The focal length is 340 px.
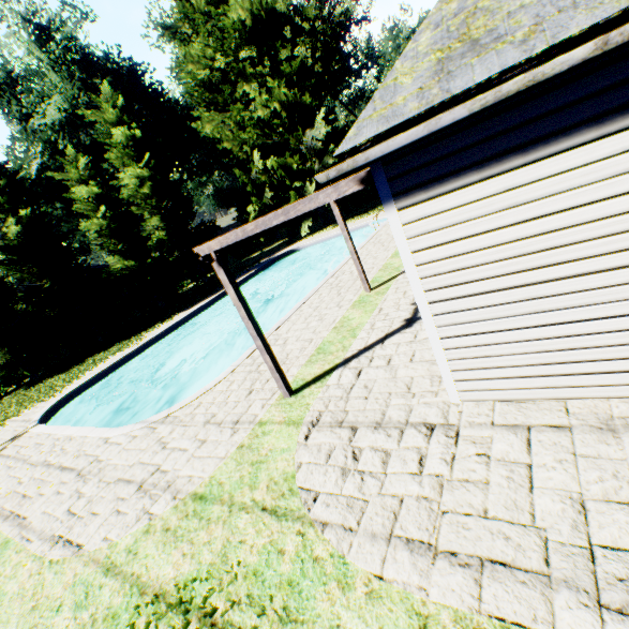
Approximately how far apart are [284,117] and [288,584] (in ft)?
100

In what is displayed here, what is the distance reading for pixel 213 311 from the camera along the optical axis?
21308 mm

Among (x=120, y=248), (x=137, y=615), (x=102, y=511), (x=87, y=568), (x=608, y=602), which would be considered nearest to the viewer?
(x=608, y=602)

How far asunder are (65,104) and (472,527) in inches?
1537

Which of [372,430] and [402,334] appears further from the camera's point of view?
[402,334]

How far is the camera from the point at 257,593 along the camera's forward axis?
3.41 m

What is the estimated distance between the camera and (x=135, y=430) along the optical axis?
818 centimetres

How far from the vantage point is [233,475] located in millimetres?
5213

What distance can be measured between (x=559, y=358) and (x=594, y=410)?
64 cm

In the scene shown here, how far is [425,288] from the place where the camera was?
406 centimetres

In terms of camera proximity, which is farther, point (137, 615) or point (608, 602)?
point (137, 615)

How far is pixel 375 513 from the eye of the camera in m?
3.64

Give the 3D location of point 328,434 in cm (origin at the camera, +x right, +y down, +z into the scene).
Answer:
(21, 180, 513)

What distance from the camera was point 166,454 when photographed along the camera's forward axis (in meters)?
6.57

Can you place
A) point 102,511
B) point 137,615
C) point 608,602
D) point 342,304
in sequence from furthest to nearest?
point 342,304
point 102,511
point 137,615
point 608,602

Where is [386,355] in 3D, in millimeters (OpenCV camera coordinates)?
(1372, 780, 6520)

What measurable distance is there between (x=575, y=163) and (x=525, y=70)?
2.93ft

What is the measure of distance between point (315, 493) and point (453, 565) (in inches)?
69.7

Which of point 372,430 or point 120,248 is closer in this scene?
point 372,430

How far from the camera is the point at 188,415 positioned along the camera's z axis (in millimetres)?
7752

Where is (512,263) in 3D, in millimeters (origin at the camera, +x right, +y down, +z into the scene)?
(2041, -527, 3507)

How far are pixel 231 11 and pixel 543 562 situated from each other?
3432 cm

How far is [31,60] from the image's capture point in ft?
95.2
